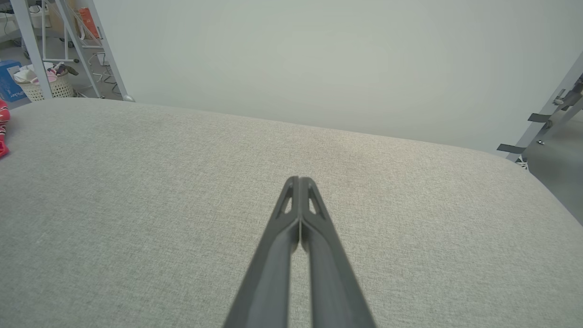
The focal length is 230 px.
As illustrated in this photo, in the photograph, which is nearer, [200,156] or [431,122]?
[200,156]

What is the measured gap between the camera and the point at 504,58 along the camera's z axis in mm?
469

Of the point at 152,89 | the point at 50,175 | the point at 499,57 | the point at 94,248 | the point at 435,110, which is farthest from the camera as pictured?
the point at 152,89

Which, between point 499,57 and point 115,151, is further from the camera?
point 499,57

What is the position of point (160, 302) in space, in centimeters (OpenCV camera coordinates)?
(-11.2, 11.8, 19.5)

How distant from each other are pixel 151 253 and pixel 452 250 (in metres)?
0.31

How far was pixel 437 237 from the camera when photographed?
260mm

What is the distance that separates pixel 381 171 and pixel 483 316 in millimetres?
195

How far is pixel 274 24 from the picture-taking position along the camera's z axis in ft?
1.76

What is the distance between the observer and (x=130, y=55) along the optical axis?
0.68 metres

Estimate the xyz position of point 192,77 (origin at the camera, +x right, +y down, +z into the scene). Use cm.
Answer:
(-29.1, -25.5, 67.8)

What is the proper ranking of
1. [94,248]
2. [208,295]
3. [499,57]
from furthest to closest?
[499,57], [94,248], [208,295]

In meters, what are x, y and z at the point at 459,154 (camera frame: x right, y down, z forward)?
(0.304, -0.017, 0.415)

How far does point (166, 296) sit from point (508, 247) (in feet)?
1.19

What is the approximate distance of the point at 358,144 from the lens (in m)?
0.41

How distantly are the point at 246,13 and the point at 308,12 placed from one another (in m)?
0.15

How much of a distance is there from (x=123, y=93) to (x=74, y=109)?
15.14 inches

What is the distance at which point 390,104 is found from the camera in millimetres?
590

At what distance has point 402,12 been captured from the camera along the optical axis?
46.5 cm

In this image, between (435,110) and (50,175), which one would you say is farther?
(435,110)

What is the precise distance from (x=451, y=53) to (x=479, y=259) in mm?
445

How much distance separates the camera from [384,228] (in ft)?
0.86

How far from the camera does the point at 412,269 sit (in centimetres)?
22.8
